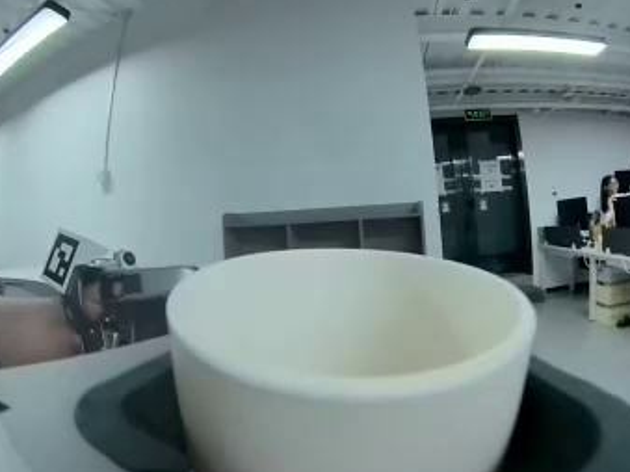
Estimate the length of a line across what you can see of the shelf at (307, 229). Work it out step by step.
Physical size ~ 90.1 cm
Edges: (222, 231), (422, 227)
Apparent size = sqrt((422 - 222)**2 + (231 - 227)**2) = 200 px
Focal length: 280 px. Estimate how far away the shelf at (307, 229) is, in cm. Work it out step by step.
Depth = focal length * physical size / apparent size = 280 * 90.1 / 200 = 126.1 cm
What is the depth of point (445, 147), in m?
3.989
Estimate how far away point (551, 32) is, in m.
1.584
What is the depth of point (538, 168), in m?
3.696
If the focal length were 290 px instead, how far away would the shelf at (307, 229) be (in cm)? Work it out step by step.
Depth = focal length * physical size / apparent size = 290 * 90.1 / 200 = 130.6 cm
